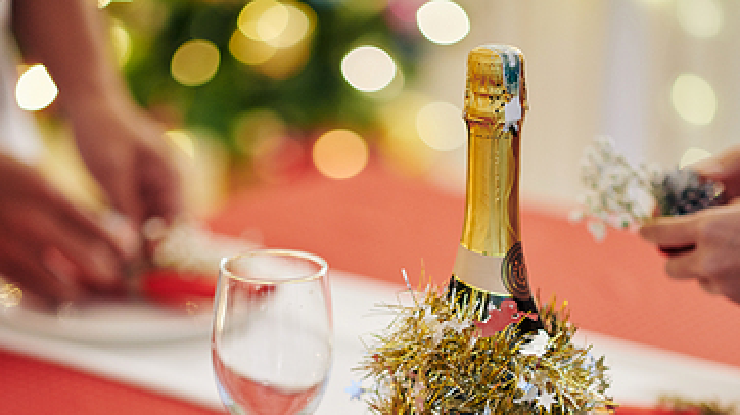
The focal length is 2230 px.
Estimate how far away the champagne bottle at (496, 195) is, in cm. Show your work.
Edges: (482, 46), (493, 307)
Actual size ≈ 13.8 cm
Size in pixels = √((493 − 482)² + (307 − 46)²) = 261 px
Depth = focal length × actual size / size in pixels = 2230 × 13.8 / 261 = 117.9 cm
